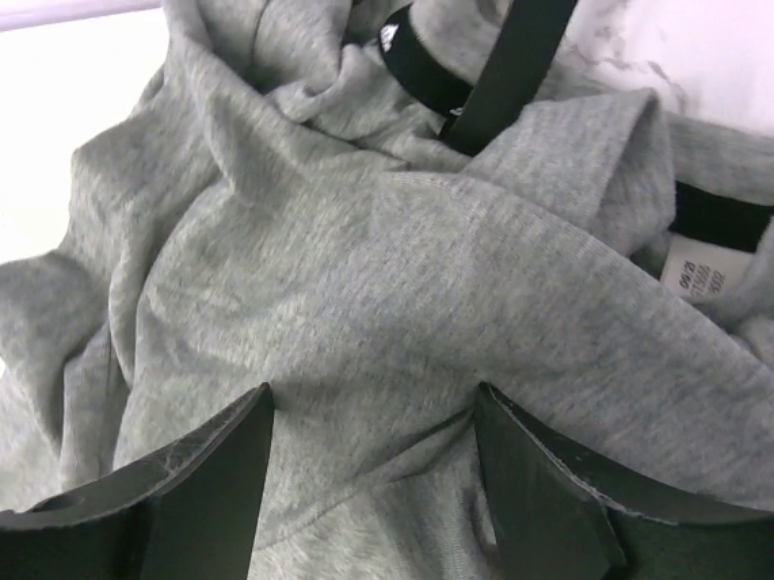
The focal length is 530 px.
Is the white neck label at 694,278 located left of the jaws in this frame?
Answer: Nope.
Is the white neck label at 694,278 to the left or right of the cloth at 396,258 in the image?
Answer: Right.
fingertips short of the cloth at 396,258 after moving the gripper 1 centimeter forward?
Answer: Yep.
